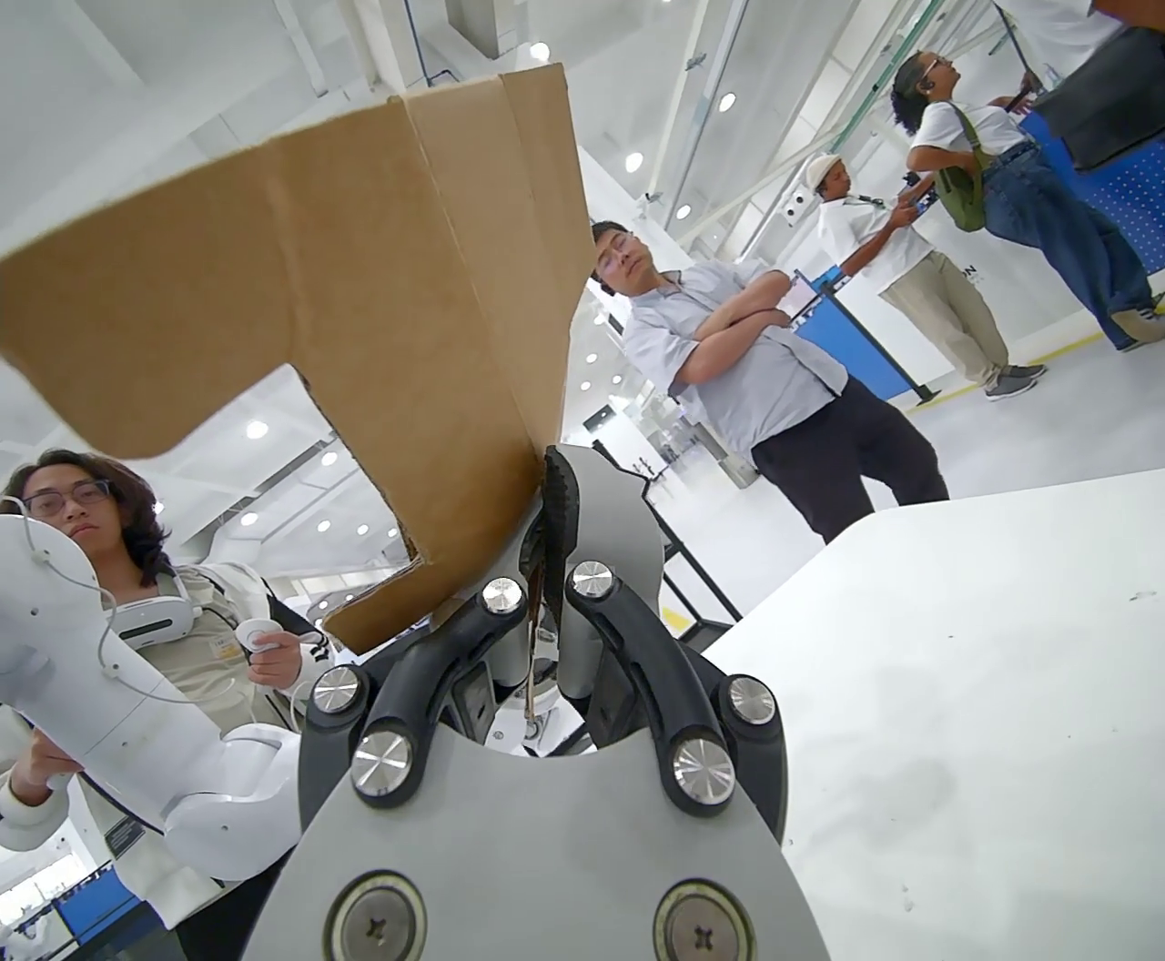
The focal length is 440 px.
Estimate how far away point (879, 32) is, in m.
3.218
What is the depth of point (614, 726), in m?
0.083
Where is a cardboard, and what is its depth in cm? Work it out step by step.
Pixel: (406, 251)
Edges: (257, 148), (434, 608)
Size in the image = √((434 − 257)² + (608 − 148)²) = 493 px
Physical size ≈ 8.8 cm
Distance from the camera = focal length × physical size ÷ size in the image = 440 × 8.8 ÷ 493 = 7.9 cm
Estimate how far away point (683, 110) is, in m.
3.655
